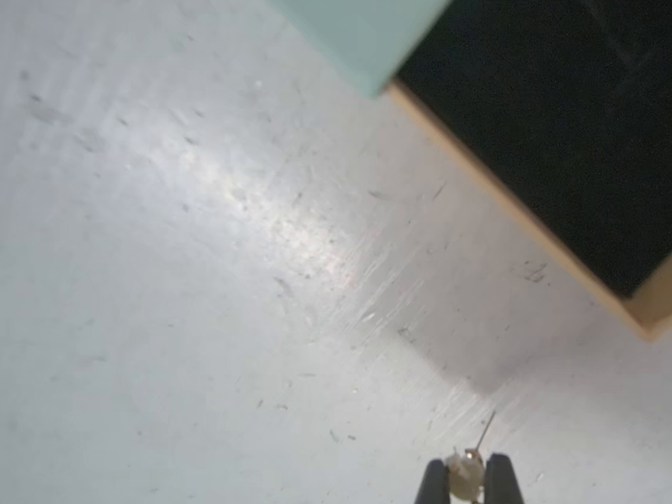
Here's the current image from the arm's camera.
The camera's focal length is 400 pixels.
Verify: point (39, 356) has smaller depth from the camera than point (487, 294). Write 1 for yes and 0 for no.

0

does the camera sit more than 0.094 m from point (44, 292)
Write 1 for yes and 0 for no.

1

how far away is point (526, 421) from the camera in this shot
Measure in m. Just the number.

0.131

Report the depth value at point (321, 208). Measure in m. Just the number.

0.106

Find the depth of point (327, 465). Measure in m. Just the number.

0.140

